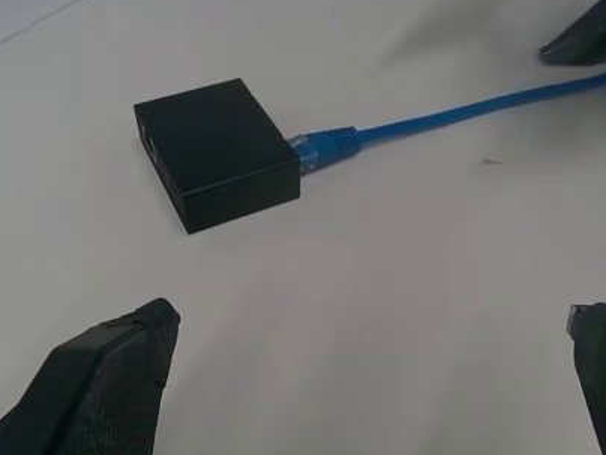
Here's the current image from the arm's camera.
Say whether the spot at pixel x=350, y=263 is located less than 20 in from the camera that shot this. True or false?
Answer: True
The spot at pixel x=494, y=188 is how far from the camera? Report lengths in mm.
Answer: Around 224 mm
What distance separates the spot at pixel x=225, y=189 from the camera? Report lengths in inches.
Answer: Around 8.0 in
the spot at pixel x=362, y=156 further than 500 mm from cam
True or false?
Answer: False
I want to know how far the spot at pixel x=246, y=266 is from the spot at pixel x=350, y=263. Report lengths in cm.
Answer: Around 3.5 cm
